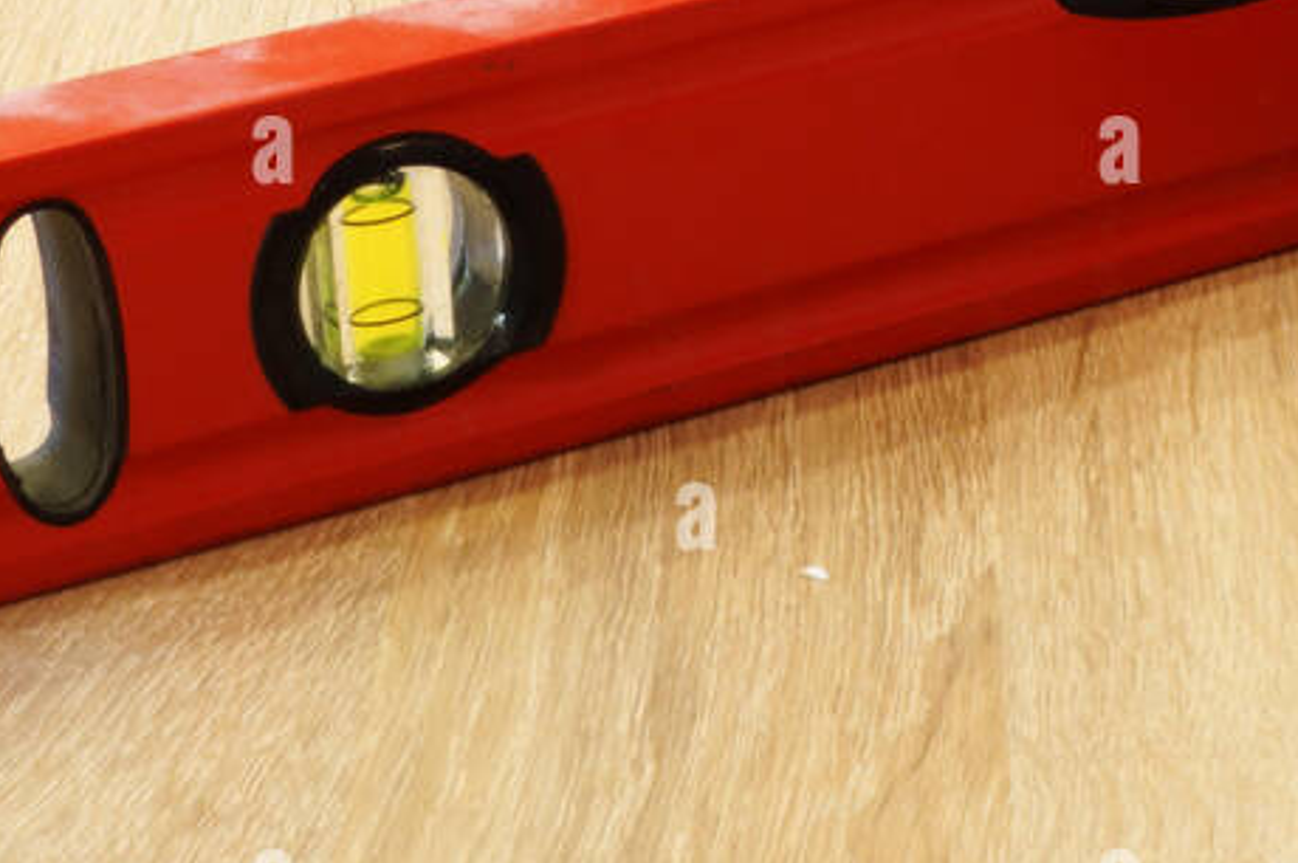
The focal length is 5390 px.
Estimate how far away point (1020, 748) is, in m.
0.605
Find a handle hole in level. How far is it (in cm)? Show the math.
Location: (52, 362)
Endpoints: (40, 201), (63, 523)
Span in pixels = sqrt((63 - 40)^2 + (523 - 201)^2) = 323 px
Actual span: about 3.9 cm
Distance = focal length * actual span / span in pixels = 5390 * 3.9 / 323 = 65.1 cm
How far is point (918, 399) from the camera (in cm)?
66.7
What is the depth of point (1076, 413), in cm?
66.2
